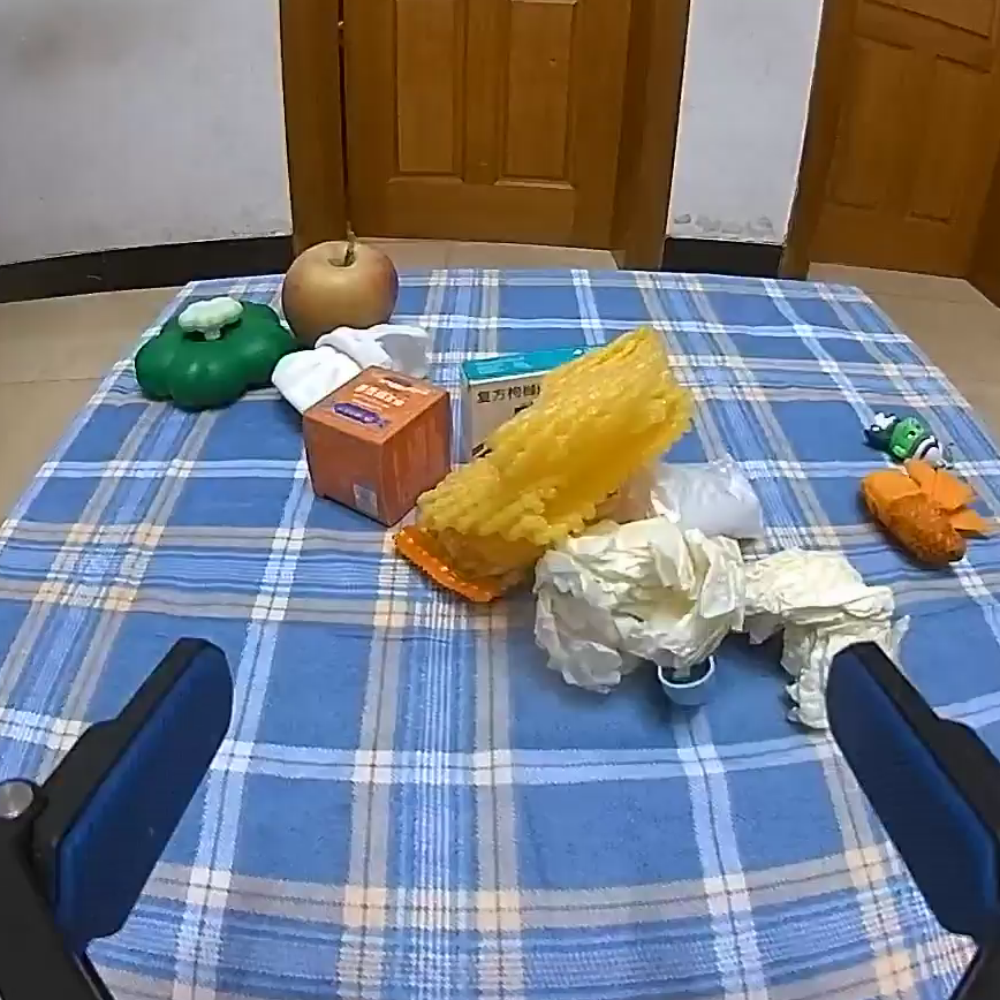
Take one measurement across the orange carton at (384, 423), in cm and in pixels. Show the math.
True size ≈ 6.0 cm
Edge pixels: (348, 504), (406, 377)
Apparent size = √((406 - 348)² + (504 - 377)²) = 140 px
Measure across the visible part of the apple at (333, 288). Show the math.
True size ≈ 7.0 cm
Edge pixels: (280, 305), (394, 269)
Apparent size = √((394 - 280)² + (305 - 269)²) = 120 px
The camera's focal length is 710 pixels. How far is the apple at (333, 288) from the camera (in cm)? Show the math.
Depth = focal length · true size / apparent size = 710 · 7.0 / 120 = 41.4 cm
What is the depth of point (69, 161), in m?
1.515
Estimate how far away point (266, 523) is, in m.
0.291
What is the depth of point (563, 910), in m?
0.167
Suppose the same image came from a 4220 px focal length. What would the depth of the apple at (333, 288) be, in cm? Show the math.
Depth = focal length · true size / apparent size = 4220 · 7.0 / 120 = 246.2 cm
